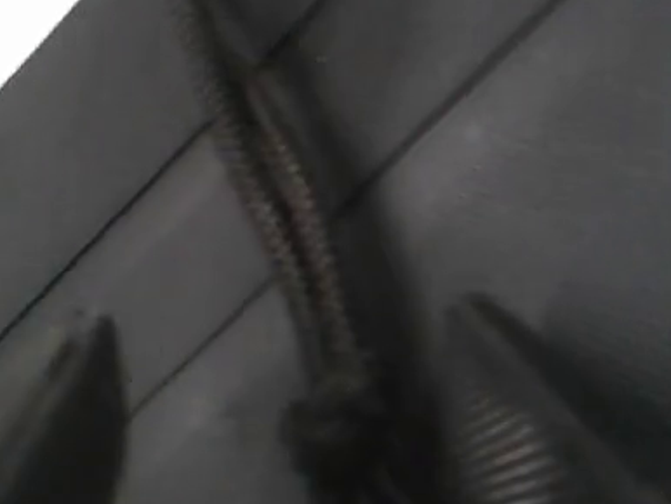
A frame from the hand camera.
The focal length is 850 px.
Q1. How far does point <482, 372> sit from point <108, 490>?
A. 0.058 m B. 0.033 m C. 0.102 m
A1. A

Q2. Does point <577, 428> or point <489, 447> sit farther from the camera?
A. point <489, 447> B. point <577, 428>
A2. A

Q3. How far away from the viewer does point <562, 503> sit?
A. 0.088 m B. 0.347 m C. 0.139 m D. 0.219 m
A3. A

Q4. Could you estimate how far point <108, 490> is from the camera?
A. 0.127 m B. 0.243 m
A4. A

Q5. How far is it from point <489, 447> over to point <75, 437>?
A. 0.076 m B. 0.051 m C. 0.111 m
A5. B

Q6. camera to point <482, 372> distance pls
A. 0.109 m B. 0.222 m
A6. A

